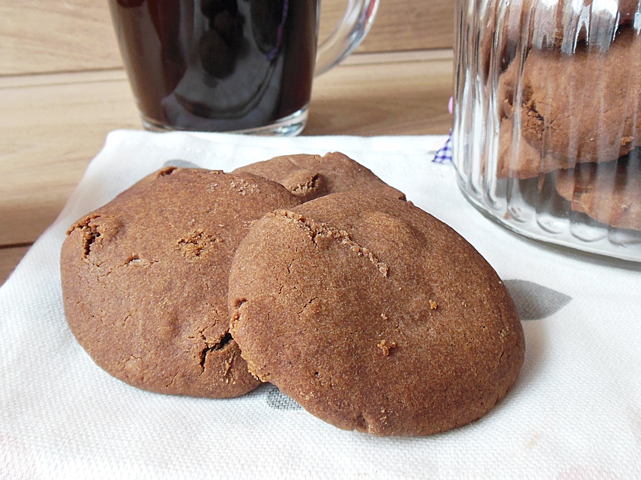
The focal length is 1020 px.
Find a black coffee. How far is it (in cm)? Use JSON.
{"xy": [219, 54], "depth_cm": 35.6}
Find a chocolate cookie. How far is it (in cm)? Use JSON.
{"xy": [374, 316], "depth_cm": 23.3}
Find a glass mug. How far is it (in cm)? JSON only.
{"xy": [226, 1], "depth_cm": 34.5}
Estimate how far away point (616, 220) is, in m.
0.275
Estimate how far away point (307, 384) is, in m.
0.224
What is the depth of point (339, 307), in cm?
23.1
